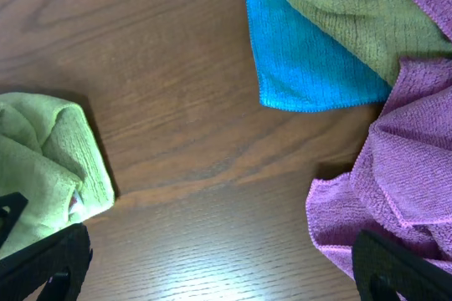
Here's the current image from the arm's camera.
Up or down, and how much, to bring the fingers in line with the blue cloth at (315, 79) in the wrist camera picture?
A correction of 2.9 cm up.
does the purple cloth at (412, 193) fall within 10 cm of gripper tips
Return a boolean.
False
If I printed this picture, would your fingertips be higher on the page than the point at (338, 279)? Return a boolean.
True.
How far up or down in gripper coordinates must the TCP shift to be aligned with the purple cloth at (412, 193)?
The gripper should go 3.5 cm down.
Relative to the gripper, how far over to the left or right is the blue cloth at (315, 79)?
Should be 8.3 cm right.
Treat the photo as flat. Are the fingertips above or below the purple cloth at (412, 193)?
The fingertips appear below the purple cloth at (412, 193) in the photo.
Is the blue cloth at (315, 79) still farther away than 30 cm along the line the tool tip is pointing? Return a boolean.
False
